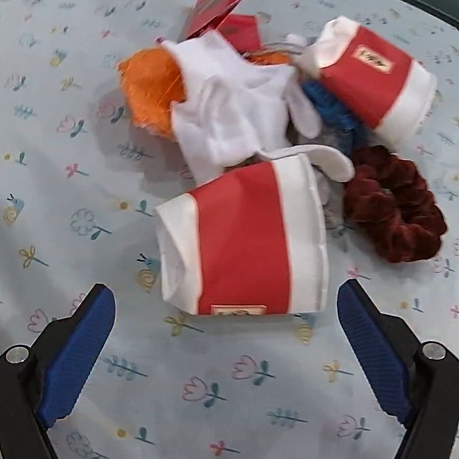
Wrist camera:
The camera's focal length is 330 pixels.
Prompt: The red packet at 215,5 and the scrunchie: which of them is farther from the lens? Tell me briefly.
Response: I'd go with the red packet.

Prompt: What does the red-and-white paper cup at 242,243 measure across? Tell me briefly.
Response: 8.6 cm

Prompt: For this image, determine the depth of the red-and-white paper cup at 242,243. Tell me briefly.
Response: 16.5 cm or so.

